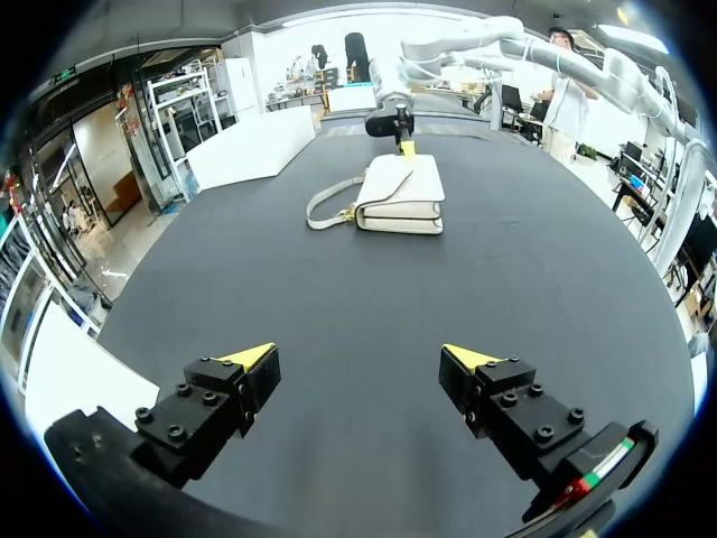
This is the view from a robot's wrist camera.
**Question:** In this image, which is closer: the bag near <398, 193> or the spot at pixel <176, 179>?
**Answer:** bag near <398, 193>

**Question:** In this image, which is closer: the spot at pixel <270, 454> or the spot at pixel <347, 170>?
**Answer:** spot at pixel <270, 454>

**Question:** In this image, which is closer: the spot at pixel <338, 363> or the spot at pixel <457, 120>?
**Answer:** spot at pixel <338, 363>

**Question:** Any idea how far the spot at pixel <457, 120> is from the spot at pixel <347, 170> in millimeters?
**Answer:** 947

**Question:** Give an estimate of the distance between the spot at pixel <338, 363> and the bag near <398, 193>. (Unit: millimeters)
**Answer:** 264

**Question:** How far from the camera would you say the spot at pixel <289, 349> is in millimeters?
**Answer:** 249

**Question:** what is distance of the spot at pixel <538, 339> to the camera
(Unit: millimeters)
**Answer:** 216

